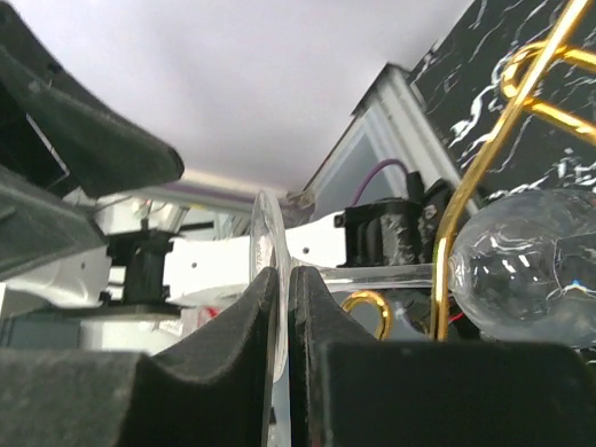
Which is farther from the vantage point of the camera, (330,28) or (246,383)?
(330,28)

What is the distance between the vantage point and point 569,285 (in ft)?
0.52

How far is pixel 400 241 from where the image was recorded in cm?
36.3

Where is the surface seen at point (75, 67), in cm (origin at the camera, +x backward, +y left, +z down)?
(-53.8, 26.4, -18.5)

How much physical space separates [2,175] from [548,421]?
0.603 ft

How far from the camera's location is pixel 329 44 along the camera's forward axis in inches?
22.83

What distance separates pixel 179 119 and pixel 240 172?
138 mm

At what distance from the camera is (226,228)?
104.3 cm

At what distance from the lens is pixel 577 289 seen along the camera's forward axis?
0.522 feet

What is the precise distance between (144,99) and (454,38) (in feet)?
1.29

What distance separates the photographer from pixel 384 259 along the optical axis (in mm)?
364

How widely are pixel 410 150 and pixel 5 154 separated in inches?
17.78

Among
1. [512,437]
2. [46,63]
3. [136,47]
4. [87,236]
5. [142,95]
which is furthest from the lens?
[142,95]

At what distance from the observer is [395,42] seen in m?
0.59

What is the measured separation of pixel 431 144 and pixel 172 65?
0.33 metres

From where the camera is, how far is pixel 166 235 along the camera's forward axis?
46.8cm

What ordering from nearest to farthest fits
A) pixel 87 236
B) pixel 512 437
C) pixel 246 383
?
pixel 512 437
pixel 246 383
pixel 87 236

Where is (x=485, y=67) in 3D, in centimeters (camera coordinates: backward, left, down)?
(-47.7, -20.2, -16.8)

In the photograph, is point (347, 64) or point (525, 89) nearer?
point (525, 89)

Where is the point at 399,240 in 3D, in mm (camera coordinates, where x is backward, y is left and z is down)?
(-363, -82, 13)

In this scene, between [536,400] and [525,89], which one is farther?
[525,89]

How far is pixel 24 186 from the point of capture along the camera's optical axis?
16.3 centimetres

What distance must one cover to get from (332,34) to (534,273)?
0.49 meters
